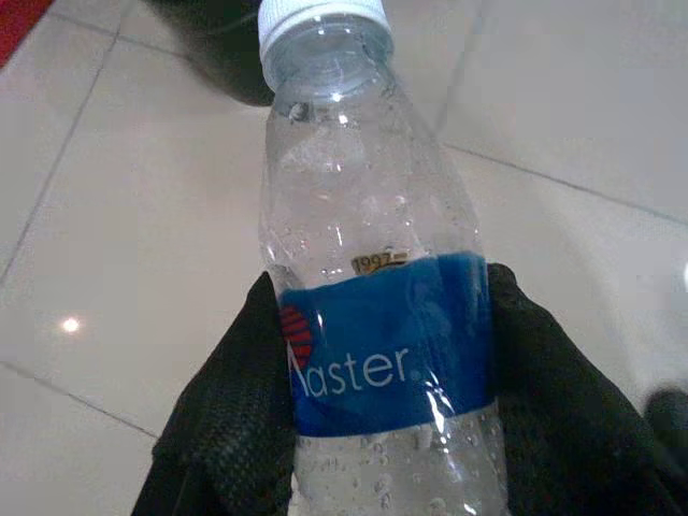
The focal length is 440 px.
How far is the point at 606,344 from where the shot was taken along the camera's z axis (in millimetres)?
535

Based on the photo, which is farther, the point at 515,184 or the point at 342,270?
the point at 515,184

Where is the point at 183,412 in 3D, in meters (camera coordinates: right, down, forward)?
(-0.023, 0.022, 0.062)

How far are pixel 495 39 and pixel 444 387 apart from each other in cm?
65.7

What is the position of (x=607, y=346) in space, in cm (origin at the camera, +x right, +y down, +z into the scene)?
(32.2, 10.7, 53.5)

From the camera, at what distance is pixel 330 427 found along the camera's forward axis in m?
0.071

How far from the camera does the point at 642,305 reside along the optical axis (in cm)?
53.3

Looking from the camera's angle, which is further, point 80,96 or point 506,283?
point 80,96

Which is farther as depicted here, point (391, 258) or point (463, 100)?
point (463, 100)

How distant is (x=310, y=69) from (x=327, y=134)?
13 millimetres

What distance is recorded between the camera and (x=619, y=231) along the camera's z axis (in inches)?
21.63

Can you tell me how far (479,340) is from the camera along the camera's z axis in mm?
75

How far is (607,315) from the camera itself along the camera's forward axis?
53.8cm

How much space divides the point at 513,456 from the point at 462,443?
0.011m

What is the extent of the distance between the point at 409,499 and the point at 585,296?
0.555m

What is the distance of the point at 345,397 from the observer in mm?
69

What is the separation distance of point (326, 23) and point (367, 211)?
1.44 inches

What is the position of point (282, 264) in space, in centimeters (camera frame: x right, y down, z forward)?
(-1.2, 0.1, 8.0)

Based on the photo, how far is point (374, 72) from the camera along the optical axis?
8.5cm

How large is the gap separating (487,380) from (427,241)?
26 millimetres

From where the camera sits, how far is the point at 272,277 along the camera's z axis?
0.080 metres
